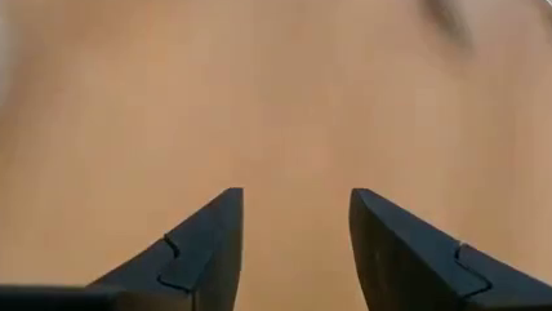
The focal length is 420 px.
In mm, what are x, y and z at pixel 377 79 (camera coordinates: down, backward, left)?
(-48, -267, -64)

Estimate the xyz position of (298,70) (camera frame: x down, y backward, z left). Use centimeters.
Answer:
(-5.4, -26.5, -1.4)

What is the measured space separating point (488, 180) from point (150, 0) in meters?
0.242

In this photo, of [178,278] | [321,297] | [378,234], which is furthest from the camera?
[321,297]

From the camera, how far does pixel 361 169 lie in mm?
247

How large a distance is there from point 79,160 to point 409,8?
236 millimetres

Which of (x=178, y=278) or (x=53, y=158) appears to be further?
(x=53, y=158)

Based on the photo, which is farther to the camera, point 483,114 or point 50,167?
point 483,114

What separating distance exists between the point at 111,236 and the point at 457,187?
19.7 cm

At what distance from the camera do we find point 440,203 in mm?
244

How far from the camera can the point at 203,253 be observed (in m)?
0.070

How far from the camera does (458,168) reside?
252 mm

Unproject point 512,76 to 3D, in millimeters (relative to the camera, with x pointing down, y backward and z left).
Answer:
(-51, -275, -153)

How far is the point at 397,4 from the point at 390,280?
9.87 inches

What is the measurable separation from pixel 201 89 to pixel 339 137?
0.089 m

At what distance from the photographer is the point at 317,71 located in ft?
0.871

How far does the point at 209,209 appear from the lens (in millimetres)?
90

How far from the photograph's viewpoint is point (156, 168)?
23.8 cm

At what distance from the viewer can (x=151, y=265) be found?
6.5 centimetres

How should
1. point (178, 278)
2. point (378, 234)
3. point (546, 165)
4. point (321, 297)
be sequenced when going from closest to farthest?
point (178, 278) < point (378, 234) < point (321, 297) < point (546, 165)

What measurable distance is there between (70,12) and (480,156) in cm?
27.6

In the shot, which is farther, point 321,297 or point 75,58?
point 75,58

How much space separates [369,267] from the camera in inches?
3.52
